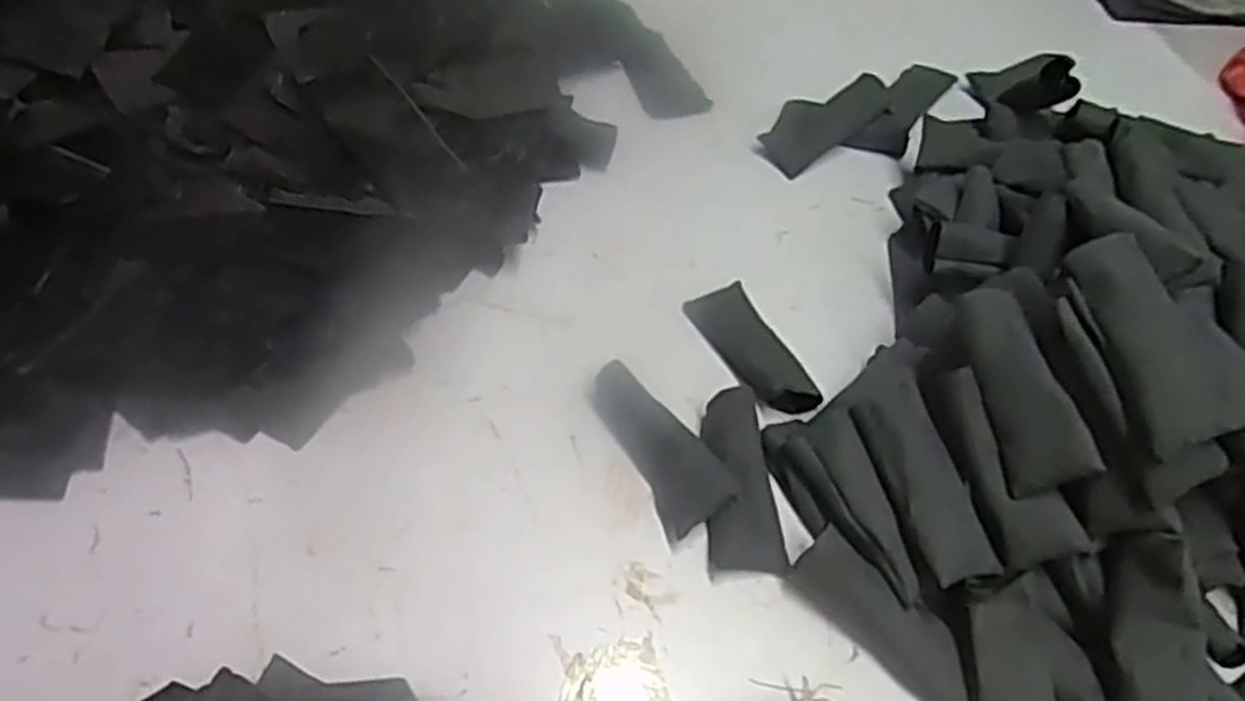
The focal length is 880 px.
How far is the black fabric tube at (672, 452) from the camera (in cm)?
49.6
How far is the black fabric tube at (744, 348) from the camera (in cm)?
55.0
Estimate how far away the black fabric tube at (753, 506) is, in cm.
48.7
